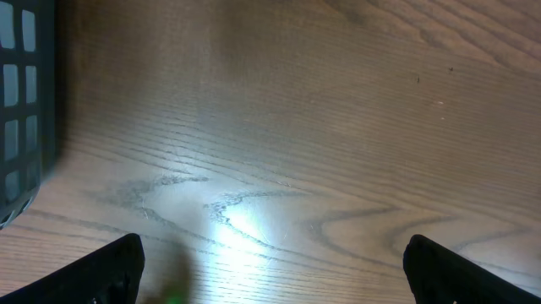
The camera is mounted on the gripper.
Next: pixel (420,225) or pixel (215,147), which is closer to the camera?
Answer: Pixel (215,147)
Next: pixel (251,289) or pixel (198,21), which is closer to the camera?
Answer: Pixel (198,21)
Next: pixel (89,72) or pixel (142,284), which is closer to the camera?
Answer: Pixel (89,72)
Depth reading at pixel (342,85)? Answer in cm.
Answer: 28.0 cm
